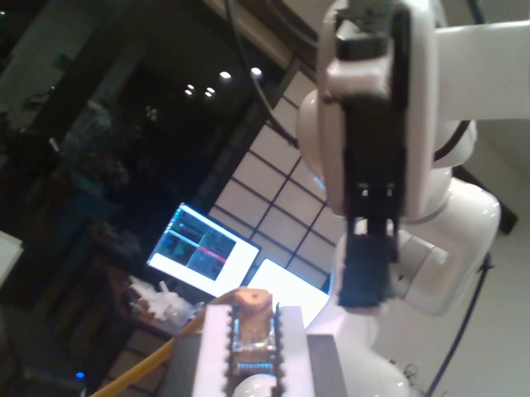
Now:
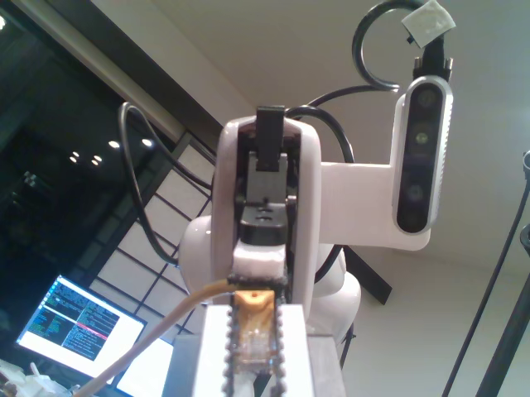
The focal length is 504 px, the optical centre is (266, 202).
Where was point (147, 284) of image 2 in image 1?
[261, 212]
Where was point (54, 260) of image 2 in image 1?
[176, 190]
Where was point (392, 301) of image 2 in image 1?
[518, 232]
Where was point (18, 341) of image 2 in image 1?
[149, 262]
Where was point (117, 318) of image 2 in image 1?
[234, 242]
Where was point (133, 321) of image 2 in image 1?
[249, 246]
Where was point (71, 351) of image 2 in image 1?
[195, 272]
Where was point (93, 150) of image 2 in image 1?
[206, 82]
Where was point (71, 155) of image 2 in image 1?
[186, 88]
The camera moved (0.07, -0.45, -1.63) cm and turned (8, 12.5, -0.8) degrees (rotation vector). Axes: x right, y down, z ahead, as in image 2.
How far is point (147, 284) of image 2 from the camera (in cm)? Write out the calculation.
Match in image 1: (261, 212)
Lens distortion: small
Corrected for the turn = (261, 212) rotated by (-8, -12.5, 0.8) degrees = (147, 284)
Disparity in x = 147 - 147 = 0 px, too small to triangulate
Estimated depth ≈ 241.0 cm
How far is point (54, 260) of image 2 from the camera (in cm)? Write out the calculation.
Match in image 1: (176, 190)
Lens distortion: small
Corrected for the turn = (176, 190) rotated by (-8, -12.5, 0.8) degrees = (54, 260)
Disparity in x = 54 - 54 = 0 px, too small to triangulate
Estimated depth ≈ 237.2 cm
